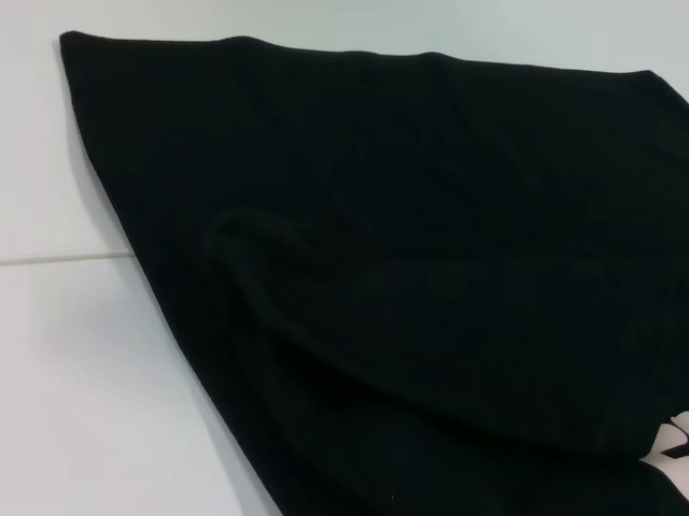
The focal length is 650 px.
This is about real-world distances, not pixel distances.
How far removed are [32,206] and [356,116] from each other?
0.694 feet

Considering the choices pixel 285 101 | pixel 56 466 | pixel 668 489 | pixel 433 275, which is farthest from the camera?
pixel 285 101

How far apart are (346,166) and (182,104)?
0.103 metres

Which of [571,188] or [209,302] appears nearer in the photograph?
[209,302]

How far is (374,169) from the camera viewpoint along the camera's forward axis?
38.9 centimetres

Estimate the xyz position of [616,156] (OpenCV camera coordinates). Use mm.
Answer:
(201, -76, 476)

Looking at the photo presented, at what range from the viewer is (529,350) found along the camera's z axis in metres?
0.301

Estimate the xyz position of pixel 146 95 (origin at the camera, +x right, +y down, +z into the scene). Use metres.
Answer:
(-0.111, -0.098, 0.386)

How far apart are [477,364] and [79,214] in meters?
0.191

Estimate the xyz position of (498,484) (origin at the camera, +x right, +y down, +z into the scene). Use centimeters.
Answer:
(6.0, 8.3, 24.4)

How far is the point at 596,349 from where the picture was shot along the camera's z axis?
0.313m

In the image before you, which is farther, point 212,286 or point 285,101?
point 285,101

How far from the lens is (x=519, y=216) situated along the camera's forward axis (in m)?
0.388

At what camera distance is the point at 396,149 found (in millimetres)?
411

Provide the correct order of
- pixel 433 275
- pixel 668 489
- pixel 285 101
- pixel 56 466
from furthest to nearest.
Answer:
pixel 285 101 > pixel 433 275 > pixel 668 489 > pixel 56 466

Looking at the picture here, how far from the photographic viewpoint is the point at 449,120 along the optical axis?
0.457 meters

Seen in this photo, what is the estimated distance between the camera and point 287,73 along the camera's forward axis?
1.472ft

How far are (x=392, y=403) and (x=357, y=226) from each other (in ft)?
0.368

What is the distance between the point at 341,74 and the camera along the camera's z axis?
0.468 m

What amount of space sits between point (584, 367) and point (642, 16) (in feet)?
2.084

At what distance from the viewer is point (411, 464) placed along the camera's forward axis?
23.7 centimetres

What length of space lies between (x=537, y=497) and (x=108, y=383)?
0.163m
